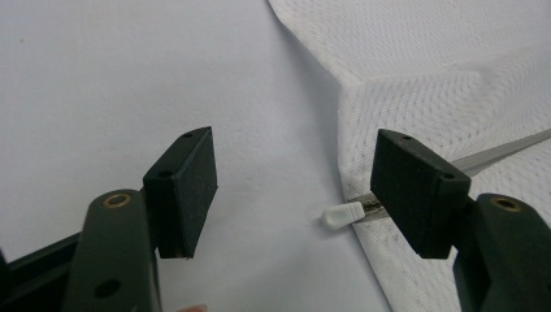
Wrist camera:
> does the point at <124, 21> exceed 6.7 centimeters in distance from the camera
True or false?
true
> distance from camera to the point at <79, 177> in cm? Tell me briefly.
The depth is 12 centimeters.
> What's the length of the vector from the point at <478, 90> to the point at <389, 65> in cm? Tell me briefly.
Close to 8 centimeters.
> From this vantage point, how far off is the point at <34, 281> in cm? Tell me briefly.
I'd estimate 6 centimeters.
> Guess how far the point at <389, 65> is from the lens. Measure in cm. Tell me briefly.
Close to 20 centimeters.
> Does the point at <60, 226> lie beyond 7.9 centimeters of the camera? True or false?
true
